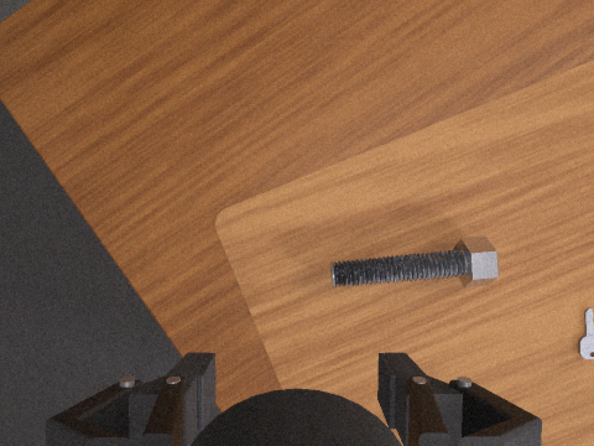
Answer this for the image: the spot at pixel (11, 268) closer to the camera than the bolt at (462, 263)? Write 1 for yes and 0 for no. 0
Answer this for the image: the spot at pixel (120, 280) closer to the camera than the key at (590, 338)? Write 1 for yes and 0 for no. 0
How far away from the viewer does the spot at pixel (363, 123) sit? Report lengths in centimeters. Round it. About 29 cm.
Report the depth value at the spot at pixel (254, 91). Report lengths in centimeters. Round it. Maybe 29 cm.
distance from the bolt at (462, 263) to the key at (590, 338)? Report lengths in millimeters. Roughly 126 mm.
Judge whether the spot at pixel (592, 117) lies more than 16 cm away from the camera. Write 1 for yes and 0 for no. 1
